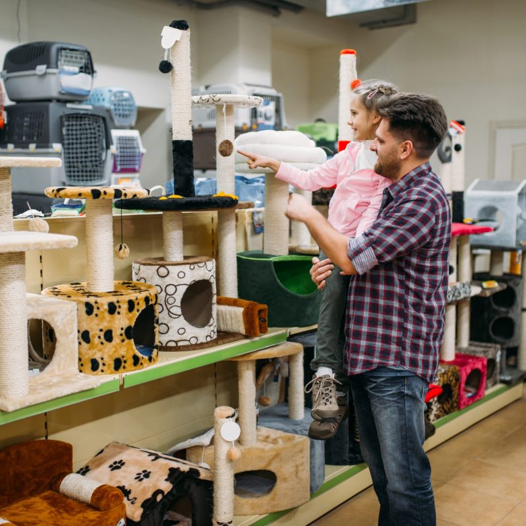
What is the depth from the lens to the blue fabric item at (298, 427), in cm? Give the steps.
Opposite edges: (260, 410), (321, 486)
Physical size parallel to the image plane ≈ 35.0 cm
Apparent size = √((321 - 260)² + (486 - 410)²) = 97 px
Focal length ≈ 670 px
Distance from the camera = focal length · physical size / apparent size = 670 · 35.0 / 97 = 241.8 cm
